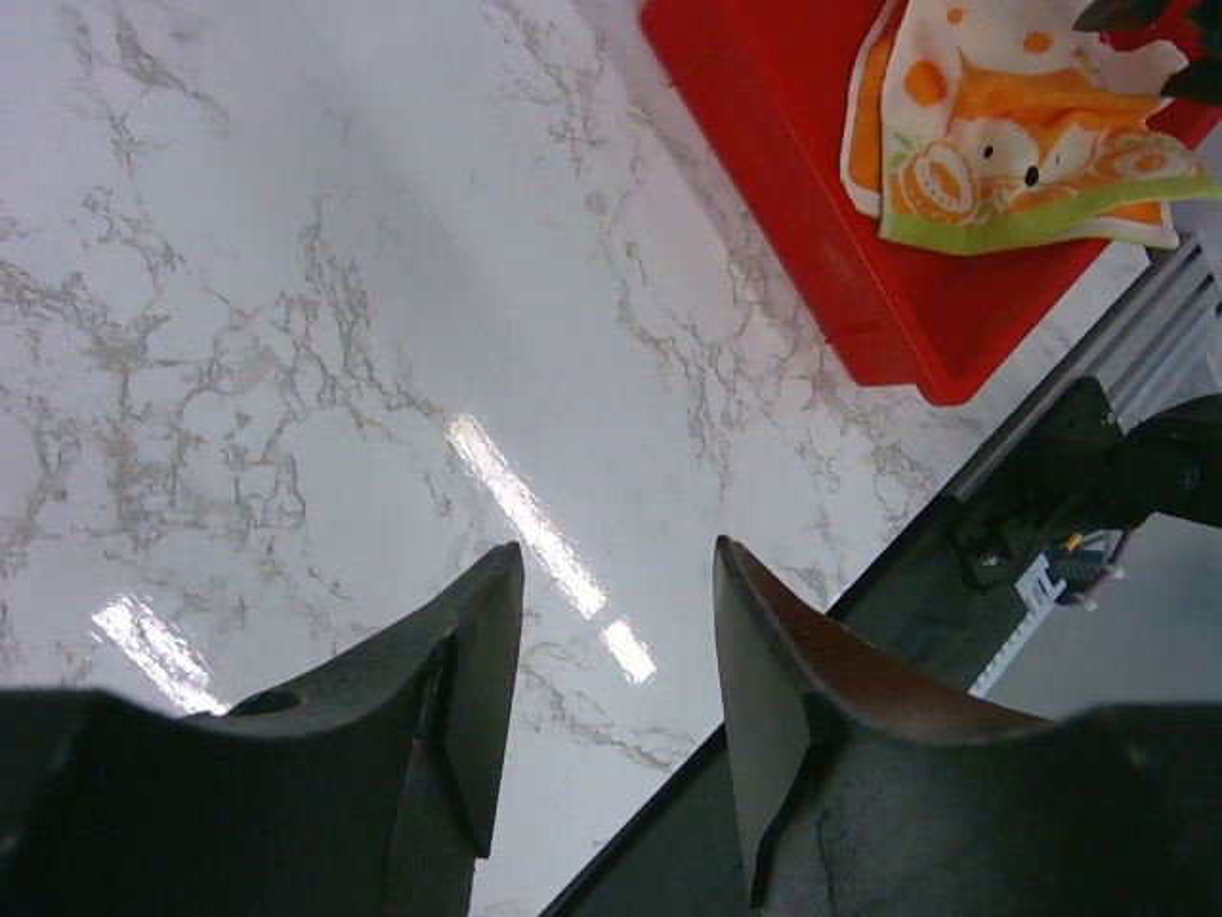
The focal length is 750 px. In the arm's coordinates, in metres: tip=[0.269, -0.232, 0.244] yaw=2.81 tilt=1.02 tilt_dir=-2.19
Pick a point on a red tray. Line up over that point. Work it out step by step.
Red tray: pixel (760, 67)
Going straight down, the gripper lands at: (417, 533)
Error right in the picture ≈ 0.144 m
Error up in the picture ≈ 0.223 m
Picture right, in the arm's axes = (cos(yaw), sin(yaw)) = (cos(2.81), sin(2.81)) = (-0.946, 0.326)
Picture up, in the arm's axes = (-sin(yaw), cos(yaw)) = (-0.326, -0.946)
Move = error right × picture right + error up × picture up = 0.144 × (-0.946, 0.326) + 0.223 × (-0.326, -0.946) = (-0.209, -0.164) m
Target = tip + move = (0.269, -0.232) + (-0.209, -0.164) = (0.060, -0.396) m
Length of the move = √((-0.209)² + (-0.164)²) = 0.266 m
Already lined up (within 0.02 m)? 0.266 ≥ 0.02, so no
